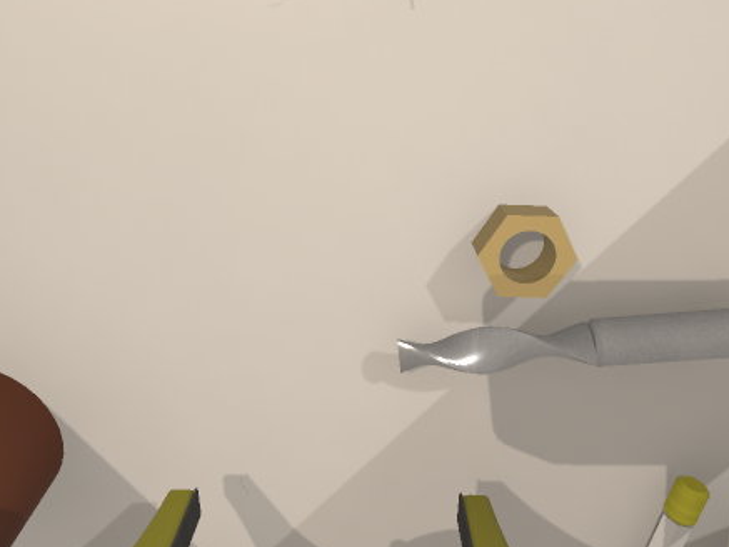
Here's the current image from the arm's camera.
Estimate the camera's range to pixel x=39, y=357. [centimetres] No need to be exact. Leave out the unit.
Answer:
15
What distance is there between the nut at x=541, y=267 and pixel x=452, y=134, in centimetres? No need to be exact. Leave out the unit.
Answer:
4
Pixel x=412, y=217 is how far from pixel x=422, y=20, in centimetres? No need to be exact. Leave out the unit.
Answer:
4
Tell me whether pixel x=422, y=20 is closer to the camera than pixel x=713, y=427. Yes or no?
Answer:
Yes
